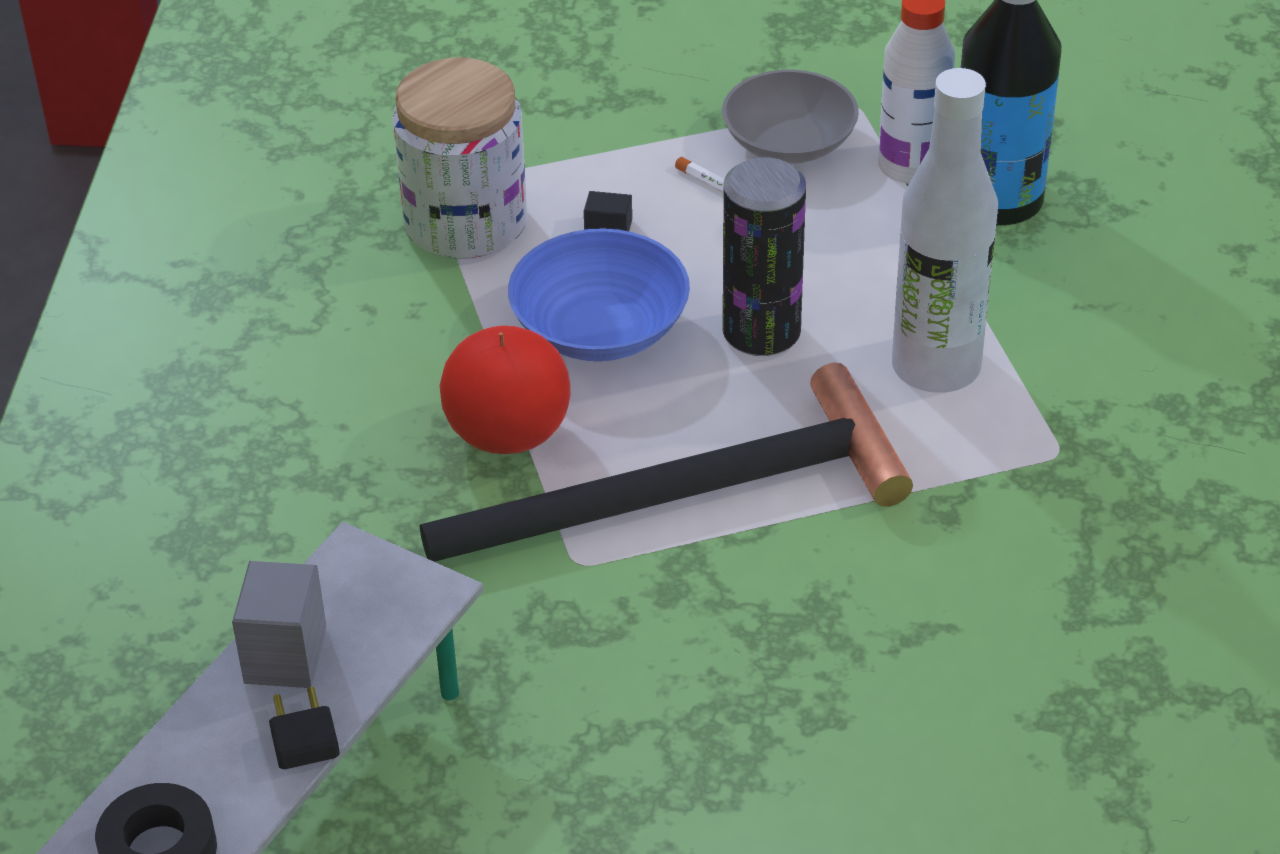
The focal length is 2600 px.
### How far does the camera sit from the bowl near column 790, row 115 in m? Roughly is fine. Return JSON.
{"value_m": 1.9}

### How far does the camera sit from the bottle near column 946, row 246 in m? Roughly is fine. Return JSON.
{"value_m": 1.6}

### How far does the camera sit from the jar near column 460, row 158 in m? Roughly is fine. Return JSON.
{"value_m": 1.8}

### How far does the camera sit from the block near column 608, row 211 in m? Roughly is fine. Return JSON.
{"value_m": 1.8}

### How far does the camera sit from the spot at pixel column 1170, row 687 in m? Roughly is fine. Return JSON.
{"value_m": 1.5}

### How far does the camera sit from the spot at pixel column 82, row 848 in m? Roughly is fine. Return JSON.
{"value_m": 1.4}

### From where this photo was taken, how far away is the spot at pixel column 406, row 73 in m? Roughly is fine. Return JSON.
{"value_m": 2.0}

